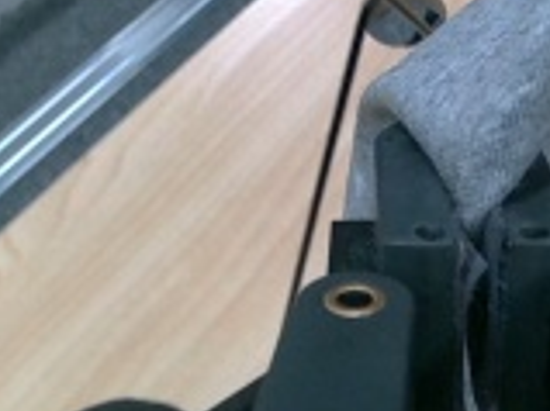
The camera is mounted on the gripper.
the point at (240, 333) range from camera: 35.6cm
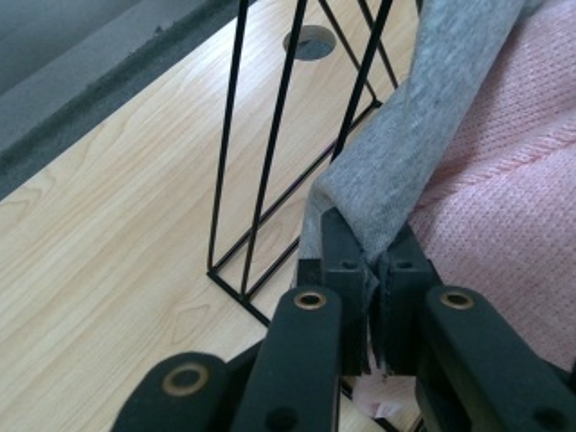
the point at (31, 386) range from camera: 24.6cm
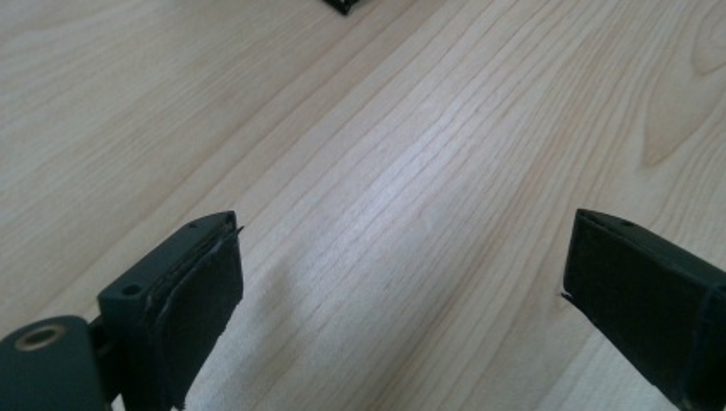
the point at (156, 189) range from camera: 13.7cm
